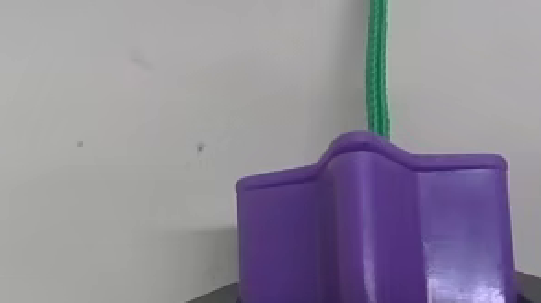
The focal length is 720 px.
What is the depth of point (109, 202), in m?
0.110
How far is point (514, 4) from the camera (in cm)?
11.4
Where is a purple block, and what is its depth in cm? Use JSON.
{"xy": [374, 248], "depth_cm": 7.9}
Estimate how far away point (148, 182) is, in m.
0.110
